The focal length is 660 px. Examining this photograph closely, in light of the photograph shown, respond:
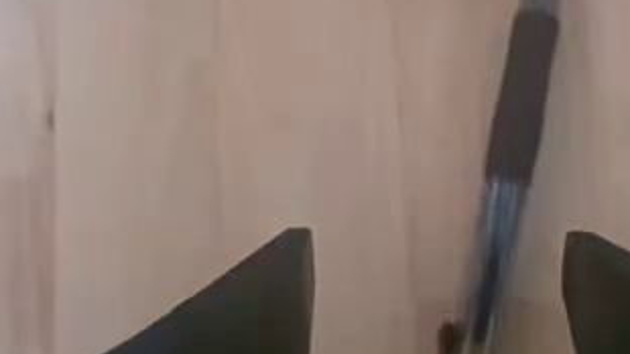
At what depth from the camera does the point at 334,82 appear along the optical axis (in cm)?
16.5

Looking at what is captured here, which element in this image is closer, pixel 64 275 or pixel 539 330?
pixel 539 330

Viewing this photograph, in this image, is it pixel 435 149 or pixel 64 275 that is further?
pixel 64 275

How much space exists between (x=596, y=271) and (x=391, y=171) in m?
0.073

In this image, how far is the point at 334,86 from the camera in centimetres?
16.5

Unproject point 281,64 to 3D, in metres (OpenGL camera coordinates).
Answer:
(-0.008, 0.029, -0.170)

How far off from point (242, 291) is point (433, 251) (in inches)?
3.22

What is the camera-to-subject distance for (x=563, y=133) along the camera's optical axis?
0.482ft

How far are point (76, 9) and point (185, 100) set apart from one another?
0.045m

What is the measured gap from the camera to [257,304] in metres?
0.078

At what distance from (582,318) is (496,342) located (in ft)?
0.172

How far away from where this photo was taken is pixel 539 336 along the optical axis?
142 millimetres

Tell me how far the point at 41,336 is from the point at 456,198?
112mm

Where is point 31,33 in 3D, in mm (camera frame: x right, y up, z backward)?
(-80, 41, -195)

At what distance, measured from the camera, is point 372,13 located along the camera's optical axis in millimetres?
165

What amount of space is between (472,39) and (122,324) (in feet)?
0.368

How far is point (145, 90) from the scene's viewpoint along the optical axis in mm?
181

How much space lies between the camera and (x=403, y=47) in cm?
16.1

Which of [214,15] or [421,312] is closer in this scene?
[421,312]

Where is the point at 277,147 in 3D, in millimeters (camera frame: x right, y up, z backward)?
(-9, 8, -167)

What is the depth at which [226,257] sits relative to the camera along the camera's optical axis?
167 mm
